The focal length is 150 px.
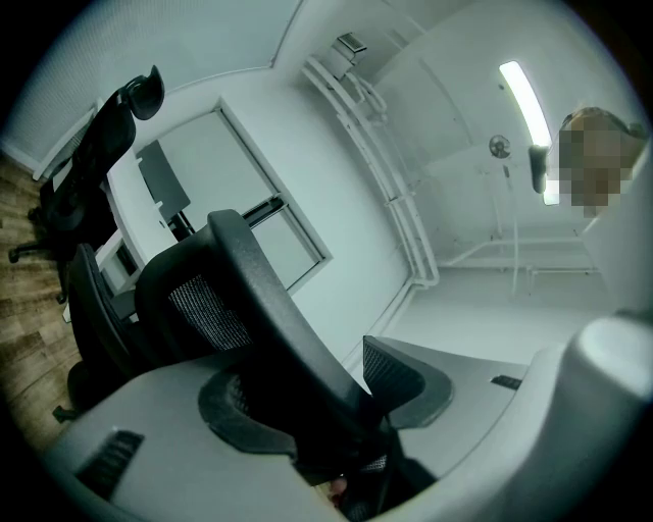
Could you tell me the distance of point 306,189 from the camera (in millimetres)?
1403

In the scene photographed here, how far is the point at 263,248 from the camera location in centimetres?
138.6

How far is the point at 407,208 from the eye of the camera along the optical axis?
168.3 centimetres

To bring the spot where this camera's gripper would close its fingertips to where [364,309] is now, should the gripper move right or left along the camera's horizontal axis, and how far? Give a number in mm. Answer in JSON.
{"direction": "right", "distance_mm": 443}

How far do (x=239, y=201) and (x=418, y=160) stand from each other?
2221mm

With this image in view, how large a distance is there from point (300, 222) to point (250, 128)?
1070mm

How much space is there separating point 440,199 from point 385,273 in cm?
136.8

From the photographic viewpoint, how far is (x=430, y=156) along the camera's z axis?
1549mm

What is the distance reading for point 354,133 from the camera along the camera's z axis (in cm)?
140.0

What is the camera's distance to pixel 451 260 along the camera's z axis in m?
1.797

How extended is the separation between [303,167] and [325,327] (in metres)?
1.620

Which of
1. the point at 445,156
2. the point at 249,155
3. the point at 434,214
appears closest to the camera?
the point at 249,155

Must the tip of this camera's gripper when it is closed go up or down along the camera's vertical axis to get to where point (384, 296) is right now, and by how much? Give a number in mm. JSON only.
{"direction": "down", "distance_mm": 384}

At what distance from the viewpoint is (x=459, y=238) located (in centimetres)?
192.8

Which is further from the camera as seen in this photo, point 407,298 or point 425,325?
point 407,298

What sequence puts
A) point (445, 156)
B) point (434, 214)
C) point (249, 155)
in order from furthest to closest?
point (434, 214) > point (445, 156) > point (249, 155)

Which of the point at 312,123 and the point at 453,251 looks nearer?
the point at 312,123

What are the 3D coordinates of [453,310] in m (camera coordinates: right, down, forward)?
(1.647, 0.620, 1.627)

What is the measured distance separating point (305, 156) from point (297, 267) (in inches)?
45.49

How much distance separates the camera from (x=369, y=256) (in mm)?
1791

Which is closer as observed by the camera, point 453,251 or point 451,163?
point 451,163

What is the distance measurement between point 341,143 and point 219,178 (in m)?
1.439

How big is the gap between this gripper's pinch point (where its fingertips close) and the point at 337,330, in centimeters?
159.6

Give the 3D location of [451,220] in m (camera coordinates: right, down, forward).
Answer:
(1.864, -0.628, 1.897)

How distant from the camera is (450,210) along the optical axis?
5.971 feet

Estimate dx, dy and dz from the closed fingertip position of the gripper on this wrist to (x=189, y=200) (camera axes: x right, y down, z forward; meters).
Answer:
(-1.026, -0.519, 0.771)

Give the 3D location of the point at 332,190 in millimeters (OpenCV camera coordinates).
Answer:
(61, -770, 1546)
